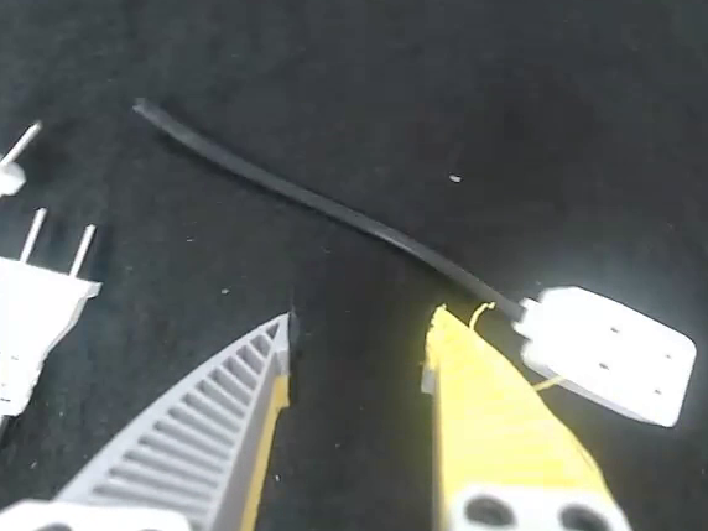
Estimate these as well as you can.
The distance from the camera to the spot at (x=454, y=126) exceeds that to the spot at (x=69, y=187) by 3.1 centimeters.
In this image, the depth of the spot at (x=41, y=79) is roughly 16.3 centimeters.
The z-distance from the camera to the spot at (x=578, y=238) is 19.9 centimeters.
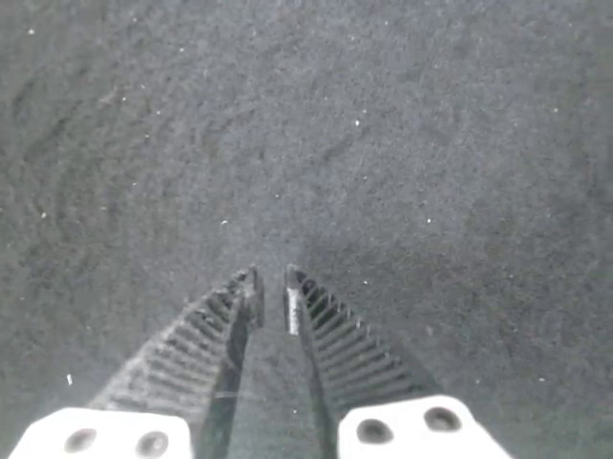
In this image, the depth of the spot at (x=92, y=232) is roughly 14.3 centimeters.
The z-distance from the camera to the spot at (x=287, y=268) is 13.7 centimeters.
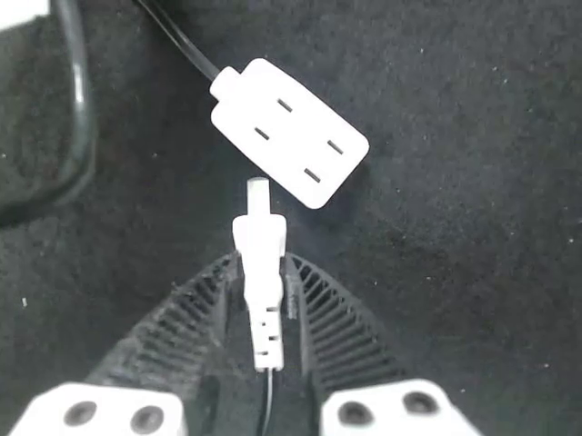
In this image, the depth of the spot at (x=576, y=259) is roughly 15.1 centimeters.
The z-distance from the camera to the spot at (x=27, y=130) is 15.9 centimeters.
